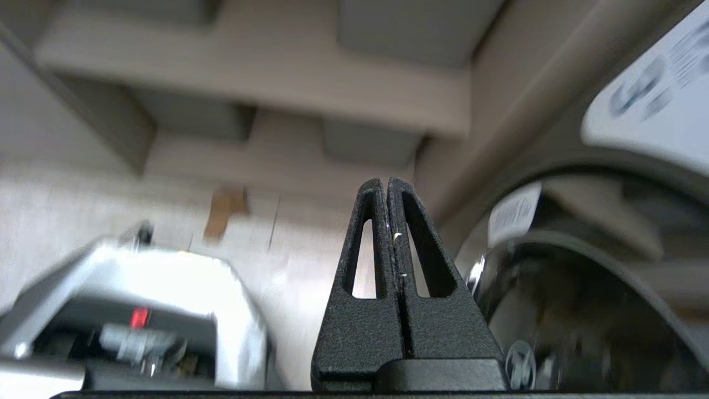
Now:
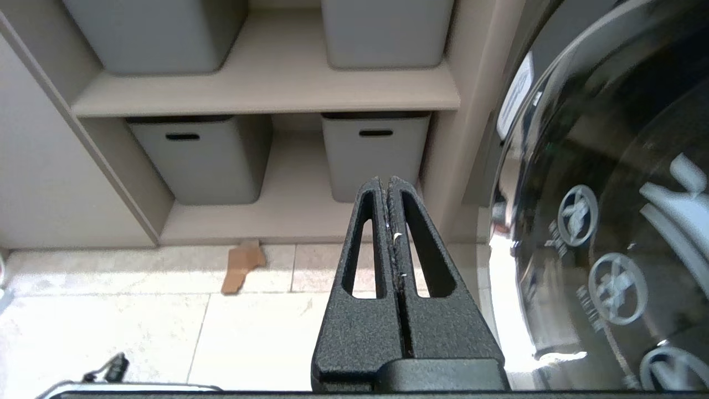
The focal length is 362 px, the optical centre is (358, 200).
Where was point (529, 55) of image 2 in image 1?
[540, 185]
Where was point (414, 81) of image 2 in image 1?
[427, 87]
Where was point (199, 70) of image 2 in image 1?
[185, 23]
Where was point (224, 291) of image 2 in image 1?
[206, 234]
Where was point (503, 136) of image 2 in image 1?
[491, 233]
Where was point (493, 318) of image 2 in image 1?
hidden
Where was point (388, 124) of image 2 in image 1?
hidden
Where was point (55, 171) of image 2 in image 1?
[24, 107]
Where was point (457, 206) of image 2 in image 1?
[441, 208]
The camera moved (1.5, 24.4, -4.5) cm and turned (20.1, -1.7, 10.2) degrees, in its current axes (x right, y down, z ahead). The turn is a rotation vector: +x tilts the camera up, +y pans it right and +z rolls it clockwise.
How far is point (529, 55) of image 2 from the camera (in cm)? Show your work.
Match in image 1: (540, 185)
Lens distortion: small
Without the rotation = (540, 185) rotated by (-20.1, 1.7, -10.2) degrees = (566, 280)
Parallax in y = 280 - 55 = 225 px
Pixels from centre = 280 - 200 = 80 px
Depth = (focal length × move down - pixels from centre × move ahead) / parallax = (362 × 24.4 - 80 × (-4.5)) / 225 = (8832.8 - (-360)) / 225 = 9192.8 / 225 = 40.9 cm
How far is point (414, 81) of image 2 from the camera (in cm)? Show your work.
Match in image 1: (427, 87)
Lens distortion: small
Without the rotation = (427, 87) rotated by (-20.1, 1.7, -10.2) degrees = (425, 206)
Parallax in y = 206 - 81 = 125 px
Pixels from centre = 206 - 200 = 6 px
Depth = (focal length × move down - pixels from centre × move ahead) / parallax = (362 × 24.4 - 6 × (-4.5)) / 125 = (8832.8 - (-27)) / 125 = 8859.8 / 125 = 70.9 cm
